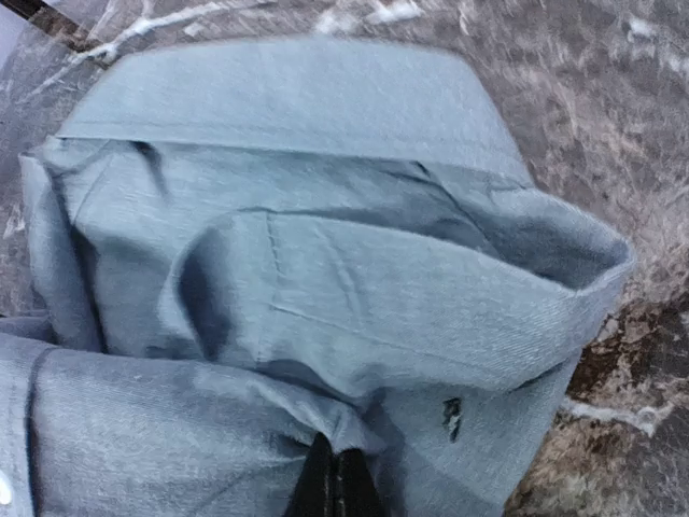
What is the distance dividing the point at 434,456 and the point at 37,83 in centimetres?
39.2

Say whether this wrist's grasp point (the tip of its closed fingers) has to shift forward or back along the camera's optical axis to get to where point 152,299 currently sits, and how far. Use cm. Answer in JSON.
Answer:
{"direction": "forward", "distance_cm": 3.1}

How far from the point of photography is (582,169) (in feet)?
0.292

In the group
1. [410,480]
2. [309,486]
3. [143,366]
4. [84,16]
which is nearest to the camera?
[309,486]

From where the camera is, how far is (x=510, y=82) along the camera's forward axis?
100mm

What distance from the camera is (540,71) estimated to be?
0.097 metres

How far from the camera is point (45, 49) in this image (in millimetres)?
247

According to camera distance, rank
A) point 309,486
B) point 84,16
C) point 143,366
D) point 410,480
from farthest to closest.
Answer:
point 84,16, point 143,366, point 410,480, point 309,486

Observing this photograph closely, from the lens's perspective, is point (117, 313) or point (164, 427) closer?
point (164, 427)

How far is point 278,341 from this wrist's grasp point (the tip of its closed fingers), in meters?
0.035

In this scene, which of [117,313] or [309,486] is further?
[117,313]

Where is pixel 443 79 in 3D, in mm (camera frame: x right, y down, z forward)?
(34, -56, 102)

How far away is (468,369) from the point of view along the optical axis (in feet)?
0.293

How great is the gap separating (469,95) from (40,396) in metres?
0.200

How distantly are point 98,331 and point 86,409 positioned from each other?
0.036 meters

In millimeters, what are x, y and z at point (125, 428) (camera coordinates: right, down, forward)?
(-75, 60, 108)

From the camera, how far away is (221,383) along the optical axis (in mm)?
104

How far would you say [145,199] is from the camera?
12.4 centimetres

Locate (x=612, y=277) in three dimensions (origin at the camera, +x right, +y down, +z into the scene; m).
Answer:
(0.072, 0.005, 0.078)

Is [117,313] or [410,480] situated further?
[117,313]

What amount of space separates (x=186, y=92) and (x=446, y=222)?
0.107 meters

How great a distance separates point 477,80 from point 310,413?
0.110m

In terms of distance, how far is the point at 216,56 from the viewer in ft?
0.413

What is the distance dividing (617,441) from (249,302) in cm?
11.7

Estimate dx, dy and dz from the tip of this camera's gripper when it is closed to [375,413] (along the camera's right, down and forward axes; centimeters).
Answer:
(1.1, -0.9, 0.4)

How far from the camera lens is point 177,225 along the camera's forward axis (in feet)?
0.393

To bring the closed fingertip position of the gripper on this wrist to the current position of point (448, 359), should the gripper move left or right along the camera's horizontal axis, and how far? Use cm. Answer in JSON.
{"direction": "right", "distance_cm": 2.9}
